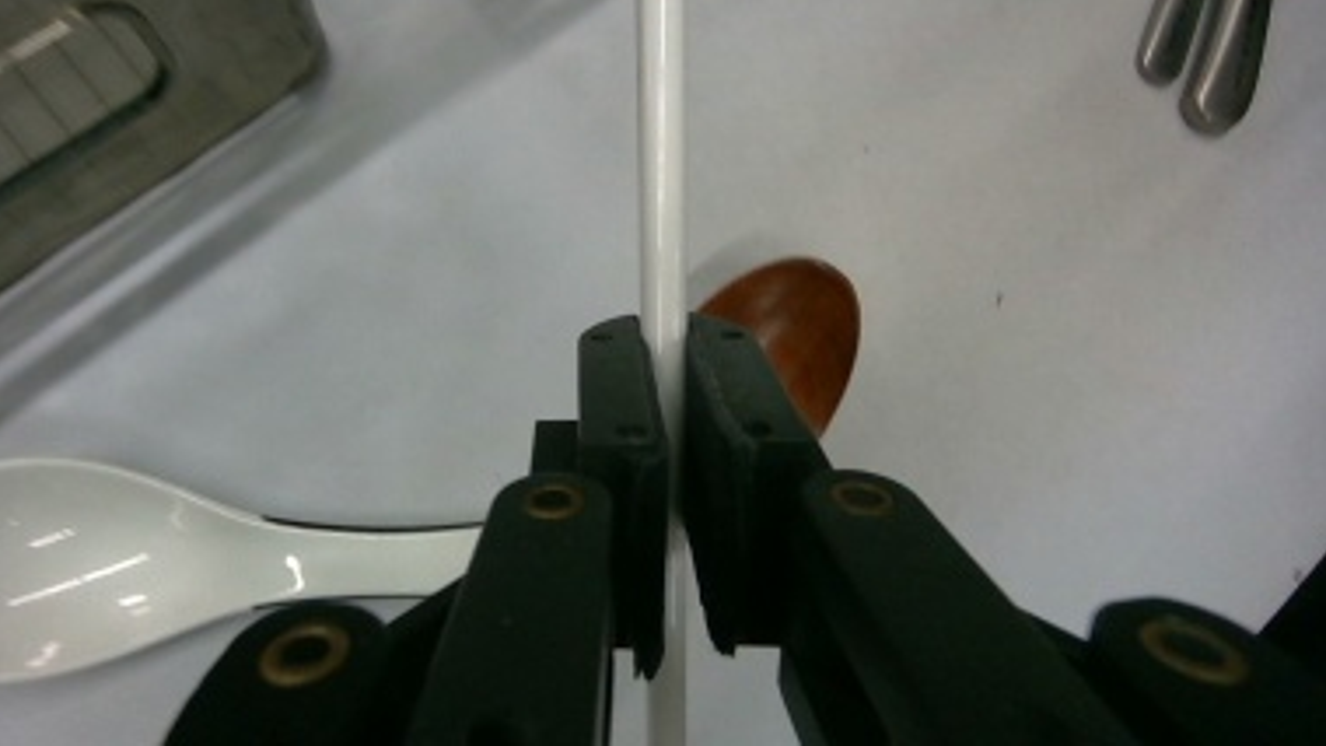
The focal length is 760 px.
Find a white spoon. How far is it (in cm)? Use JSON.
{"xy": [43, 562], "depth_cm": 15.8}
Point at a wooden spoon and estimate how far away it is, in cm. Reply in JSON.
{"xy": [792, 299], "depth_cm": 17.4}
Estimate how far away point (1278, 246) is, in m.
0.21
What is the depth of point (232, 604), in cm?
16.0
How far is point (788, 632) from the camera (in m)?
0.07
